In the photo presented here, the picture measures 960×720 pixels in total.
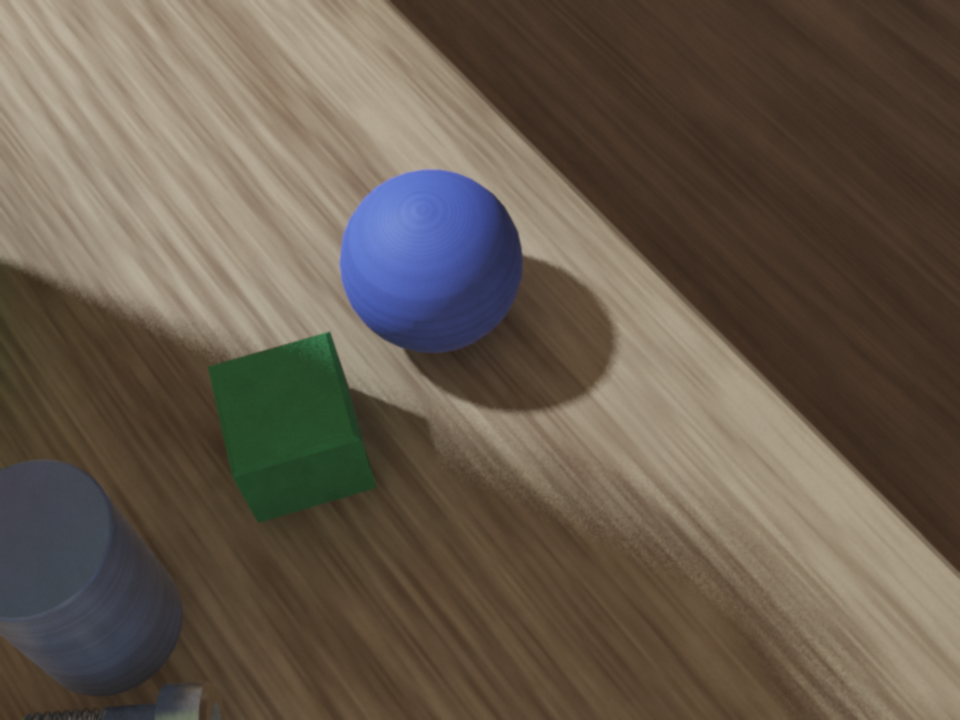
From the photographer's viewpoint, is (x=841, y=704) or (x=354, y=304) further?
(x=354, y=304)

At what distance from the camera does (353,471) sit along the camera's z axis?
299 millimetres

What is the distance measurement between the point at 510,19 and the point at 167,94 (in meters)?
0.631

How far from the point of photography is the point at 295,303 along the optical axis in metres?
0.334

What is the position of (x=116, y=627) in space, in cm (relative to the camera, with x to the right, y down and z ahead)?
(-6.8, 5.0, 26.9)

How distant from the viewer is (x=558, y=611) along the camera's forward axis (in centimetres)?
29.4

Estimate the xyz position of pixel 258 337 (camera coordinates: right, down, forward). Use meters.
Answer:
(-0.051, -0.005, 0.331)

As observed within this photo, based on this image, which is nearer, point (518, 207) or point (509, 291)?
point (509, 291)

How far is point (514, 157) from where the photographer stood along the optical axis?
34.9cm

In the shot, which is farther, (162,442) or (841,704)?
(162,442)

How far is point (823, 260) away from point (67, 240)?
1.774 ft

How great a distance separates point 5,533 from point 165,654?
0.050 metres

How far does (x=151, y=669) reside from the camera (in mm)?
291

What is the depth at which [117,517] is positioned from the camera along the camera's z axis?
26.1cm

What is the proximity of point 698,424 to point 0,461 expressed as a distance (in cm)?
15.5

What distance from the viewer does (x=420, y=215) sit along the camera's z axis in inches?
11.62

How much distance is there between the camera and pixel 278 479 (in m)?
0.293
